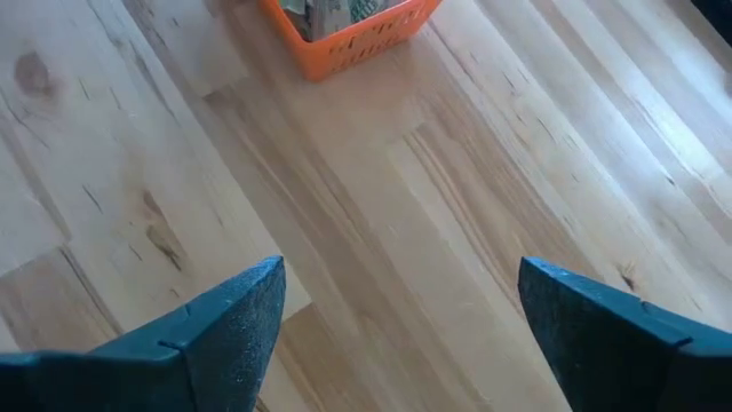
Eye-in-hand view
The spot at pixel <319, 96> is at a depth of 24.6 cm.
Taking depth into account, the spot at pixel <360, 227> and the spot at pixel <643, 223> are 20.3 cm apart.
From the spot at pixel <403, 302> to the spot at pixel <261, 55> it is 18.5 cm.
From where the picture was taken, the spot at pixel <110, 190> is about 21.0 cm away.
